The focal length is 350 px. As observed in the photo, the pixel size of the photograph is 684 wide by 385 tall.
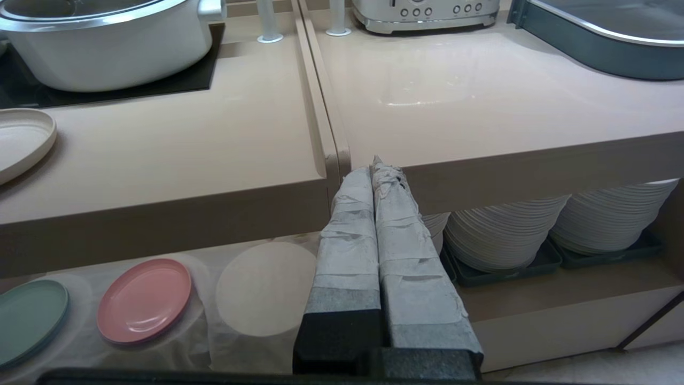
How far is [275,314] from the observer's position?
2.289 ft

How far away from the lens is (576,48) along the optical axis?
1.913 feet

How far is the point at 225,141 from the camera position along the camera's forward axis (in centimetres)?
44.6

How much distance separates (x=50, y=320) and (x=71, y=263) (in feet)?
1.401

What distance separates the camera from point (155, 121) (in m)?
0.491

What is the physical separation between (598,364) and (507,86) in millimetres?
995

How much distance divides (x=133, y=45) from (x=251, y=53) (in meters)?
0.210

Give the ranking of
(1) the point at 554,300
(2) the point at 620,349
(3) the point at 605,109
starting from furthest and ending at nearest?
(2) the point at 620,349 > (1) the point at 554,300 > (3) the point at 605,109

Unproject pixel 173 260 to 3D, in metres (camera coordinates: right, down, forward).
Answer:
(-0.384, 0.149, 0.754)

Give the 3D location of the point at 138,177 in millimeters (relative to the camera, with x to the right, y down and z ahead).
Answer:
(-244, -18, 399)

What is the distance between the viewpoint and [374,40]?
0.693m

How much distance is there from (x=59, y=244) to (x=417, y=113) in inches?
18.34

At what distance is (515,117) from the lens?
0.463 meters

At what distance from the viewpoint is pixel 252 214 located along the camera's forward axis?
0.400m

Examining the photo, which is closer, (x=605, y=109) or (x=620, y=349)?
(x=605, y=109)

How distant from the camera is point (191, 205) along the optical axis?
375mm

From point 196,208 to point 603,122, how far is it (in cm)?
52.2

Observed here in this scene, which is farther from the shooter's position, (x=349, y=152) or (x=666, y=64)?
(x=666, y=64)

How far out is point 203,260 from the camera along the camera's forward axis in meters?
0.792

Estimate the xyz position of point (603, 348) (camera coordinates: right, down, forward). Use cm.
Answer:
(80.2, 48.6, 105.2)

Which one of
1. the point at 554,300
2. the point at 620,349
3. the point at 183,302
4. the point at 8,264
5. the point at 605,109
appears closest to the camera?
the point at 8,264

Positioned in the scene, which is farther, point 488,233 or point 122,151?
point 488,233

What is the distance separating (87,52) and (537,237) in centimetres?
88.7
